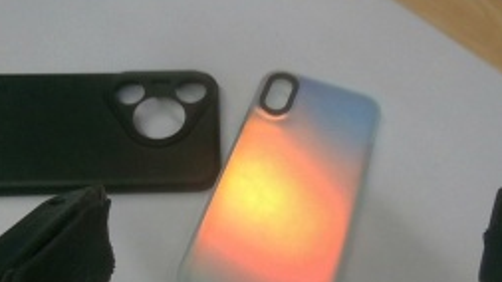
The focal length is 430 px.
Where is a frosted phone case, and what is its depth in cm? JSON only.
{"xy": [258, 269], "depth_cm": 21.5}
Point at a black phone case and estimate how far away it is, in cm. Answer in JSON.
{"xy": [22, 134], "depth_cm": 23.2}
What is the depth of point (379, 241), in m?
0.226
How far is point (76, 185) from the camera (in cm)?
22.3
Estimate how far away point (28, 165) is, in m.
0.224
